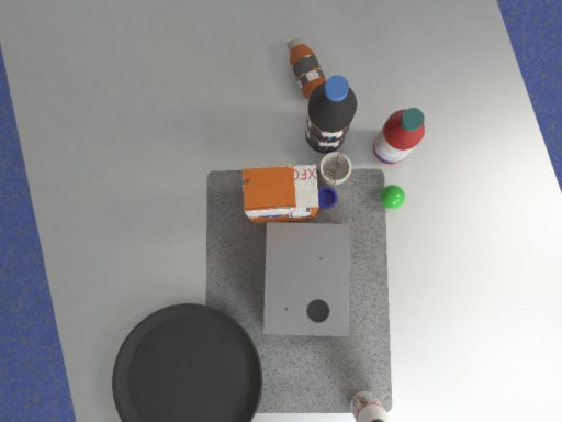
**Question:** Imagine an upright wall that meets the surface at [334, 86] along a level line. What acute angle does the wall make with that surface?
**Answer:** Roughly 90 degrees.

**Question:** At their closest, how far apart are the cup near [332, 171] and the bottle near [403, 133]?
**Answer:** Roughly 51 millimetres.

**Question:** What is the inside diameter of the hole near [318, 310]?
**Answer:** Roughly 35 millimetres.

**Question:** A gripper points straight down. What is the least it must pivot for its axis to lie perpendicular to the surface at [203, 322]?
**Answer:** Roughly 1 degree.

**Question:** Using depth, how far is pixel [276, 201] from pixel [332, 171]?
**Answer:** Roughly 197 millimetres.

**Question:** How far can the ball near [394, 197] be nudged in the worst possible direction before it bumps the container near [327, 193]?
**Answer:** Roughly 70 millimetres.

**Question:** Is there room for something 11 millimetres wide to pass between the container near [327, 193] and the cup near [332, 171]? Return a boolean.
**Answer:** False

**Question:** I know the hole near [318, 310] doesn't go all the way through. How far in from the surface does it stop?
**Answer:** Roughly 30 millimetres.

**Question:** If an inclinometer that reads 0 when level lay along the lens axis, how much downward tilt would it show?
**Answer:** Roughly 83 degrees.

